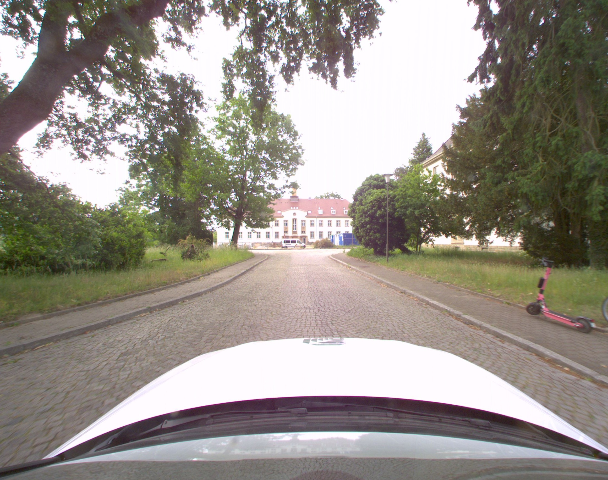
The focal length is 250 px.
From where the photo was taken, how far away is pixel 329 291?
7.76 m

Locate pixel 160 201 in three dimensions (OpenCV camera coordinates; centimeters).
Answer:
(-2079, -555, 3872)

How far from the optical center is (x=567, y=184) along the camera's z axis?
7.67m

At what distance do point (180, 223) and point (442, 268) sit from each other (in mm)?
32549

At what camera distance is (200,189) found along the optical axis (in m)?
26.1

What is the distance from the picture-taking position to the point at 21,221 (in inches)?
352

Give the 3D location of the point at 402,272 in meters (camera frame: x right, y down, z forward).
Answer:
(4.75, 1.56, 11.89)

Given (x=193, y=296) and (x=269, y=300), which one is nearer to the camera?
(x=269, y=300)

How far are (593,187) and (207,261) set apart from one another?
1738 cm

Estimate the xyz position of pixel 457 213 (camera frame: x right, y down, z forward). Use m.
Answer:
(7.89, -1.32, 12.51)

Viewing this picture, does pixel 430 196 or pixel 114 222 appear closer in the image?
pixel 114 222

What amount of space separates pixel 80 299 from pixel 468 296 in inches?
397

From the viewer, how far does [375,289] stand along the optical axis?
27.0 ft

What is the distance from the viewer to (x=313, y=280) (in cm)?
1005

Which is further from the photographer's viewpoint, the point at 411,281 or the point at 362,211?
the point at 362,211

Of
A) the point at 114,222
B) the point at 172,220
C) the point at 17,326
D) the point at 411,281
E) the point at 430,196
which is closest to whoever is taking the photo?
the point at 17,326

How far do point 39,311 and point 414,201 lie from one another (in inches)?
663

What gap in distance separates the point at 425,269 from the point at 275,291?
7045 mm

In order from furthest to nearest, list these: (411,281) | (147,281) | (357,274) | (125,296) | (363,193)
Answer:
(363,193) → (357,274) → (411,281) → (147,281) → (125,296)

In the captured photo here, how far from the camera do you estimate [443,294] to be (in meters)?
7.06

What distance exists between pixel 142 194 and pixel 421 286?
39136 millimetres

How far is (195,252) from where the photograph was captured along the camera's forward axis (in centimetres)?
1914

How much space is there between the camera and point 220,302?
6.87 metres
